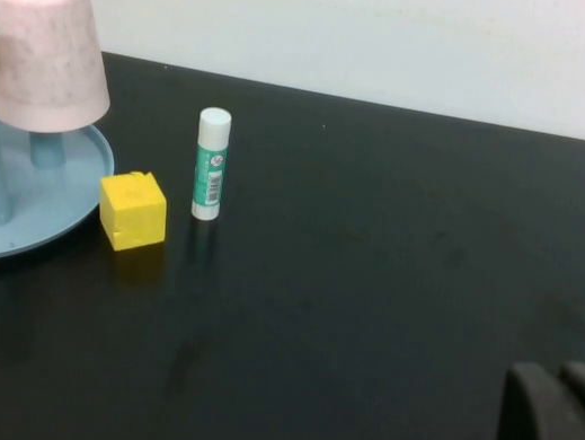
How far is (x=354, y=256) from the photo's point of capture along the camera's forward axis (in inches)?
17.12

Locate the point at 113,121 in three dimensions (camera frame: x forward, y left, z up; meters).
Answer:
(0.498, 0.132, 0.073)

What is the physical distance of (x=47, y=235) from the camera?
1.274 feet

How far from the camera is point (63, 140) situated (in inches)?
18.03

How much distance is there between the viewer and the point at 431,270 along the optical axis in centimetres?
43.9

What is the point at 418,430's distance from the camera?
1.141 feet

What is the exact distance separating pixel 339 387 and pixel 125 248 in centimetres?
15.0

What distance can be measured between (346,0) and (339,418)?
33.8 cm

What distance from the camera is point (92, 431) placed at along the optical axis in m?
0.315

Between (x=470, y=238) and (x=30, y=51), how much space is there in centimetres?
30.0

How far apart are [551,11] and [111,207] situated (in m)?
0.373

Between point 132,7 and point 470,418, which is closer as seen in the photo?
point 470,418

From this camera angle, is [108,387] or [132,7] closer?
[108,387]

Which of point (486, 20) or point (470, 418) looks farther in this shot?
point (486, 20)

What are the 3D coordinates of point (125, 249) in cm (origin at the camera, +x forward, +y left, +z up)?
(40.2, 9.9, -1.8)

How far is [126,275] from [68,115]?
99 mm

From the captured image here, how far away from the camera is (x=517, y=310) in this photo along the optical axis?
0.425 metres

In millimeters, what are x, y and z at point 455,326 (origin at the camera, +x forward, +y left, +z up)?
(406, -97, -63)

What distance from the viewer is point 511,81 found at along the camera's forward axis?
576 millimetres

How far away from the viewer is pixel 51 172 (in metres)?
0.436

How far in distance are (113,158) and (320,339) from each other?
0.184 metres
